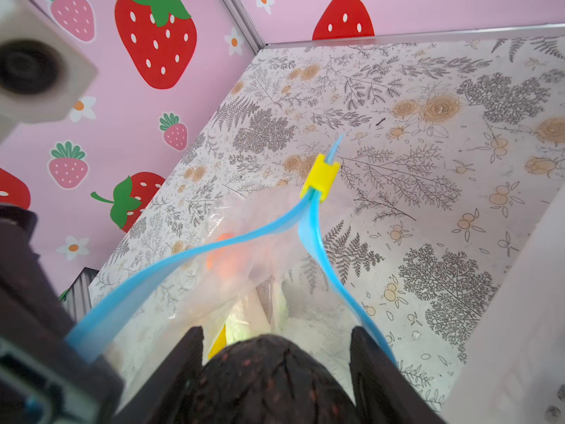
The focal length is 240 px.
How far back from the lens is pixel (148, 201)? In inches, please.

Approximately 25.5 inches.

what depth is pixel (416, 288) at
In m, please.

Approximately 0.234 meters.

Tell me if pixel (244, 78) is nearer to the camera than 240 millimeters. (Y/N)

N.

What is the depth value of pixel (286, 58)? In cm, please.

Approximately 53.8 centimeters.

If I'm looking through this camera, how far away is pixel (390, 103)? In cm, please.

Approximately 34.0 centimeters.

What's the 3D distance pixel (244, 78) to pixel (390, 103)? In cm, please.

Approximately 40.0 centimeters.

